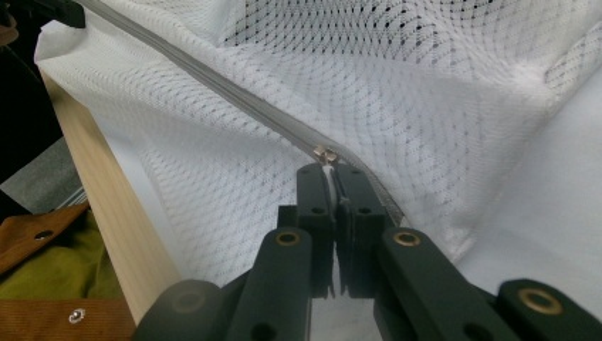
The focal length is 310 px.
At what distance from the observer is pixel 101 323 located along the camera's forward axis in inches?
8.68

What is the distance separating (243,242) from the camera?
15.2cm

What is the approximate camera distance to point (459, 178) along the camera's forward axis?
12.3cm

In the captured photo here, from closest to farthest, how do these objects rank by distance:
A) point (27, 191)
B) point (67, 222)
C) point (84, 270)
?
point (84, 270), point (67, 222), point (27, 191)

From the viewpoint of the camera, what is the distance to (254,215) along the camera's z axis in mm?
160

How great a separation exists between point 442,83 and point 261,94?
92mm

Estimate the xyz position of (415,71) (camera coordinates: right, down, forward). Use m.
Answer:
(0.056, -0.048, 0.150)

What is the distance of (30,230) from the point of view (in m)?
0.32

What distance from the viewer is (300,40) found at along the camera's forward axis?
0.18 metres

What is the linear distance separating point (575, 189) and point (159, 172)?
0.22 meters

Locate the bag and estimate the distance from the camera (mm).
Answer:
[396,85], 158 mm

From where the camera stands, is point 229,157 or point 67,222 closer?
point 229,157

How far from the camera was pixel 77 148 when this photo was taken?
0.968ft

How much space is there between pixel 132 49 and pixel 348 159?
0.22m

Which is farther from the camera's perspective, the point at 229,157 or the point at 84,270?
the point at 84,270

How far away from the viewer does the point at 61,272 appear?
0.27 m

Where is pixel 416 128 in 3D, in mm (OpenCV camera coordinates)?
(54, -19, 142)

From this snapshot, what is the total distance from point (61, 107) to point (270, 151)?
0.33m
